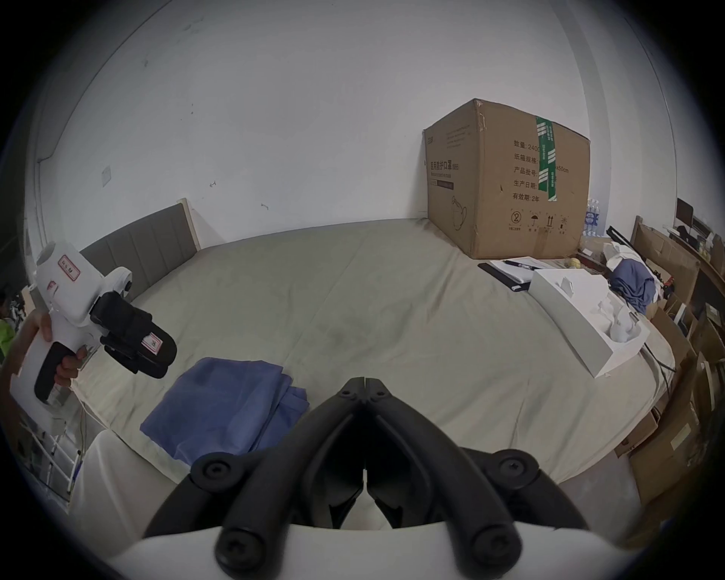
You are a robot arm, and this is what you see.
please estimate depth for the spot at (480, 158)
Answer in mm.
Close to 467 millimeters.
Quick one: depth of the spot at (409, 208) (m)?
Maybe 1.127 meters.
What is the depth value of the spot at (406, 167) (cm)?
That's 101.4 centimeters.
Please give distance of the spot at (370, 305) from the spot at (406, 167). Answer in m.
My estimate is 0.916 meters.
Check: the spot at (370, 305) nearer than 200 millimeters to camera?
nope
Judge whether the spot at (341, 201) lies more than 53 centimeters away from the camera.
yep
